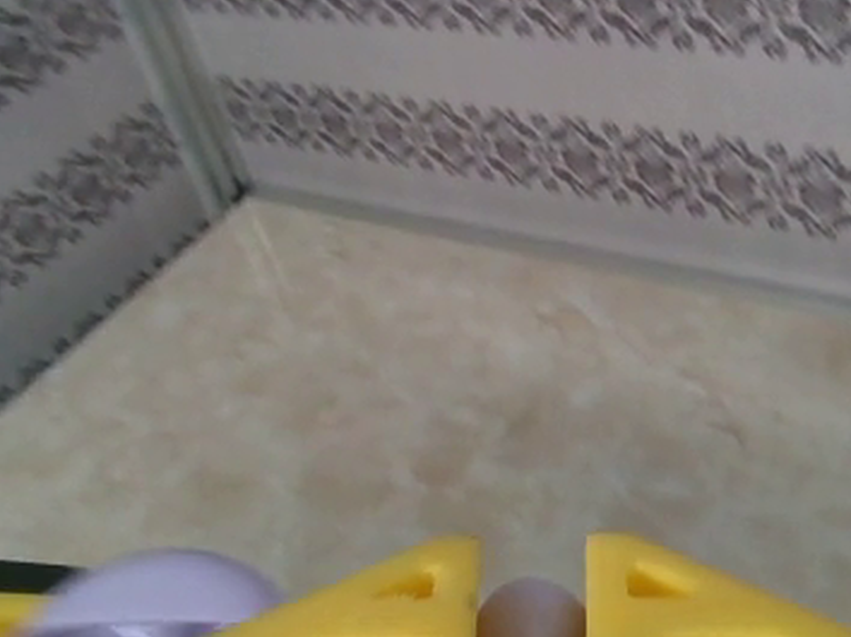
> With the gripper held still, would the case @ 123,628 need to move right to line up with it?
yes
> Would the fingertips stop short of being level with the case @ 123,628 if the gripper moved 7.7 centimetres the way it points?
no
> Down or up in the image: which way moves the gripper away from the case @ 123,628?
up
